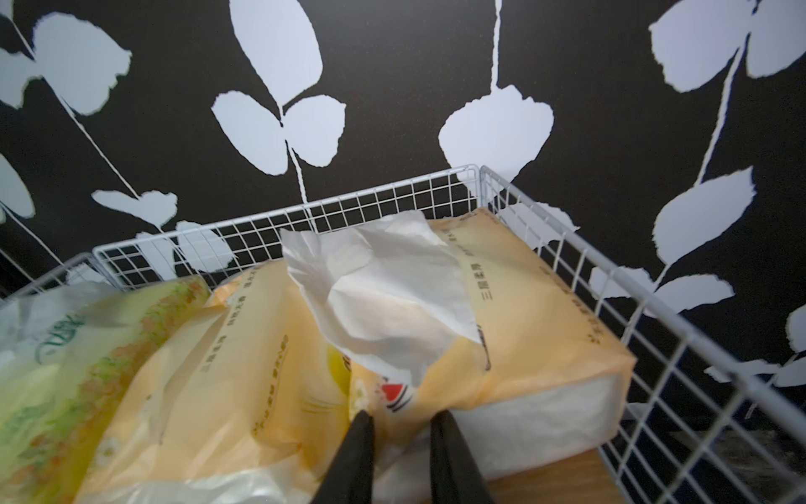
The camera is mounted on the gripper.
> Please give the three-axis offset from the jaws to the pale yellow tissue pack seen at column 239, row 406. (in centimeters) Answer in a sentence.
Travel 5.4 centimeters to the left, 0.4 centimeters up and 0.1 centimeters forward.
